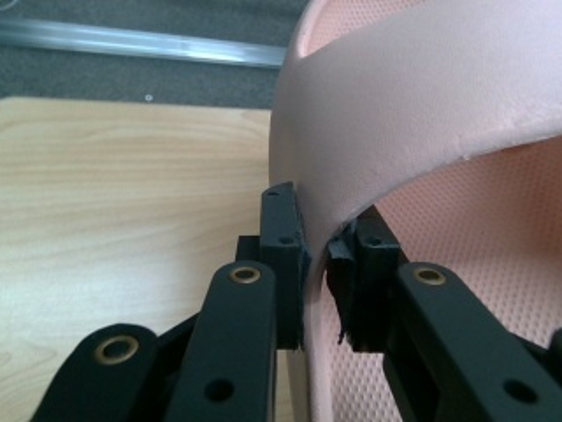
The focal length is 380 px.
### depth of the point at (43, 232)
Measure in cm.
26.6 cm.

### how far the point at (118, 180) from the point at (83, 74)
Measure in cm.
92.4 cm.

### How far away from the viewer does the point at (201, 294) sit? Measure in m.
0.288 m.

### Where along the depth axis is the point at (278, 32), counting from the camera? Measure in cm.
133.9 cm.

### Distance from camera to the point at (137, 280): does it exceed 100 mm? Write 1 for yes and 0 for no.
1

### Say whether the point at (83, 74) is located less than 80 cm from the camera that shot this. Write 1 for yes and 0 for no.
0

